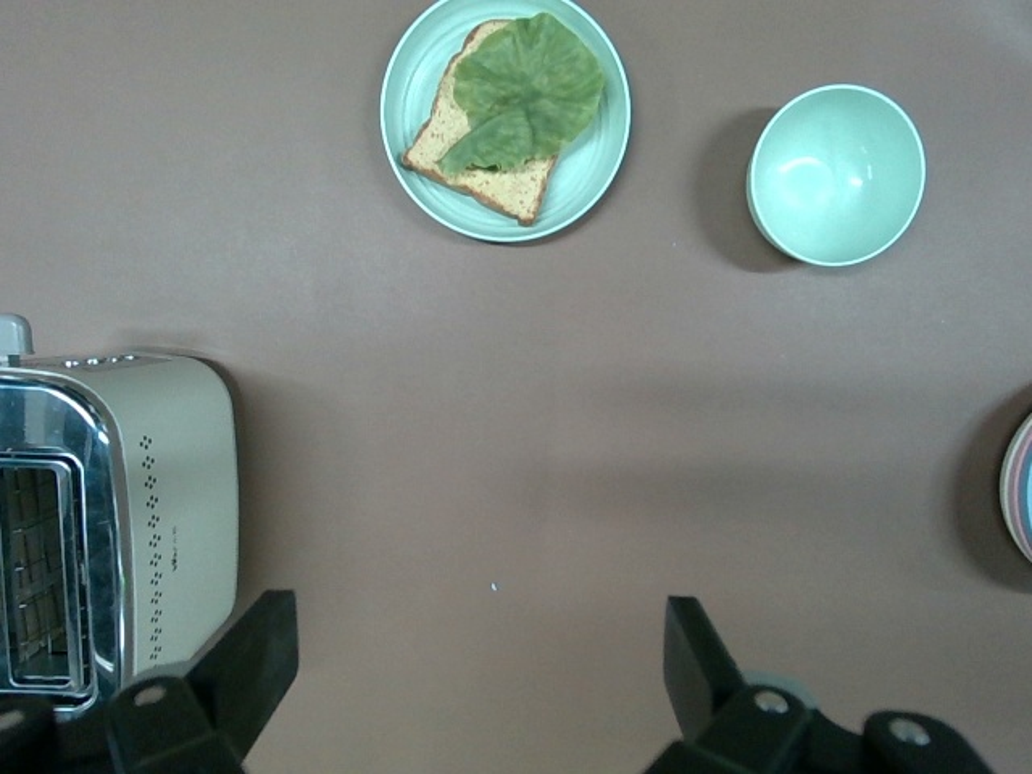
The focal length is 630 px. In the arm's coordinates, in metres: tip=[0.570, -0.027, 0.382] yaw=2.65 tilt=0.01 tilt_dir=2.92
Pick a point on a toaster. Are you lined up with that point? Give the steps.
Toaster: pixel (120, 540)
Spot straight below the gripper: (505, 428)
Error right in the picture: about -0.235 m
Error up in the picture: about -0.041 m
Picture right, in the arm's axes = (cos(yaw), sin(yaw)) = (cos(2.65), sin(2.65)) = (-0.882, 0.472)
Picture up, in the arm's axes = (-sin(yaw), cos(yaw)) = (-0.472, -0.882)
Move = error right * picture right + error up * picture up = -0.235 * (-0.882, 0.472) + (-0.041) * (-0.472, -0.882) = (0.227, -0.075) m
Goal = tip + move = (0.570, -0.027) + (0.227, -0.075) = (0.797, -0.102) m
Length of the move = sqrt(0.227^2 + (-0.075)^2) = 0.239 m
Lined up (within 0.02 m)? 0.239 >= 0.02, so no
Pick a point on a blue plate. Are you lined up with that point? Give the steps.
Blue plate: pixel (586, 170)
Spot straight below the gripper: (505, 428)
Error right in the picture: about 0.072 m
Error up in the picture: about 0.213 m
Picture right, in the arm's axes = (cos(yaw), sin(yaw)) = (cos(2.65), sin(2.65)) = (-0.882, 0.472)
Picture up, in the arm's axes = (-sin(yaw), cos(yaw)) = (-0.472, -0.882)
Move = error right * picture right + error up * picture up = 0.072 * (-0.882, 0.472) + 0.213 * (-0.472, -0.882) = (-0.164, -0.154) m
Goal = tip + move = (0.570, -0.027) + (-0.164, -0.154) = (0.406, -0.181) m
Length of the move = sqrt((-0.164)^2 + (-0.154)^2) = 0.225 m
Lined up (within 0.02 m)? 0.225 >= 0.02, so no
